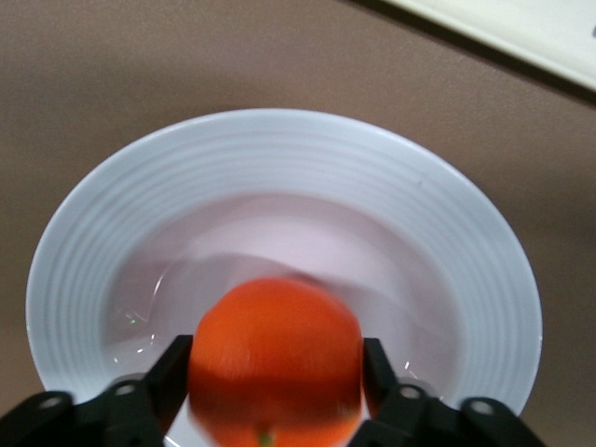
**Does the plate at pixel (220, 200) lie left or right of the jaws? Tell me briefly.**
Going by the photo, left.

**how far is the orange away from the gripper tips
(in millimeters) A rough figure will do. Tell me briefly.**
About 46 mm from the orange.

**Please tell me the depth of the plate at pixel (220, 200) as seen from the camera. (in millimeters) A rough figure will do. Tell me briefly.**
145 mm from the camera.

